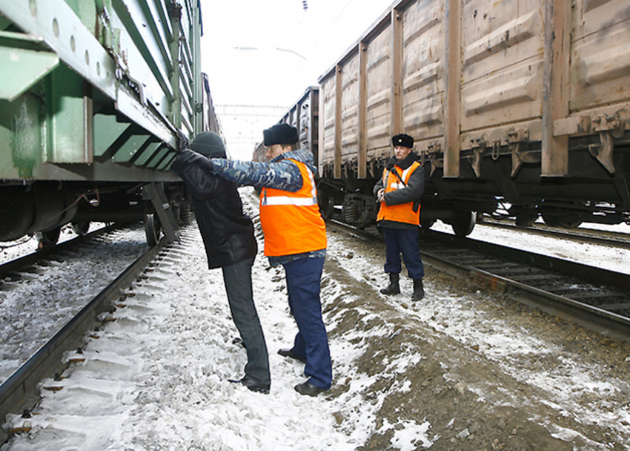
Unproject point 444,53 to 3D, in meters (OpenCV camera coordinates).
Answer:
(1.48, -1.97, 4.88)

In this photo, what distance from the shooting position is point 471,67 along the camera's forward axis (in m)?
4.50

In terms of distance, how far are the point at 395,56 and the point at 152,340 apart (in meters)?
4.98

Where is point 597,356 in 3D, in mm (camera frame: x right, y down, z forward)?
(2145, 992, 3230)

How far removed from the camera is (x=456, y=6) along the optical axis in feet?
15.2

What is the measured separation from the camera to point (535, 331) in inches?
147

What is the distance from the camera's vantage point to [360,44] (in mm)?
7527

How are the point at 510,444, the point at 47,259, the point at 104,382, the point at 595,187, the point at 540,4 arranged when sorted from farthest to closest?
the point at 47,259, the point at 595,187, the point at 540,4, the point at 104,382, the point at 510,444

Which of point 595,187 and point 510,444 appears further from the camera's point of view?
point 595,187

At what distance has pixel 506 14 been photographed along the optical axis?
3934 mm

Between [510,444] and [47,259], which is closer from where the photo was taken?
[510,444]

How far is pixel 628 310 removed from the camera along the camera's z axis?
13.3 ft

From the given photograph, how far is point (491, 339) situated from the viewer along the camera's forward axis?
3.62 m

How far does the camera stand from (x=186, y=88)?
589 centimetres

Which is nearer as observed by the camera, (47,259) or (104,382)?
(104,382)

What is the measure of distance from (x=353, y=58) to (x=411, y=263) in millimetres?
5182

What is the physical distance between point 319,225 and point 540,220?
12765 millimetres

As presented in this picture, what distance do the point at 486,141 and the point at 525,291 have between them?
1.67m

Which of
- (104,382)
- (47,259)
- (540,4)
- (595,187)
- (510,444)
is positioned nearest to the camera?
(510,444)

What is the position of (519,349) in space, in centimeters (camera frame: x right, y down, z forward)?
(163, 99, 339)

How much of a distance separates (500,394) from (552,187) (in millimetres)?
3126

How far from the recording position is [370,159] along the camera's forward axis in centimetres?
725

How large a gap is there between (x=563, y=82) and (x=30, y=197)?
163 inches
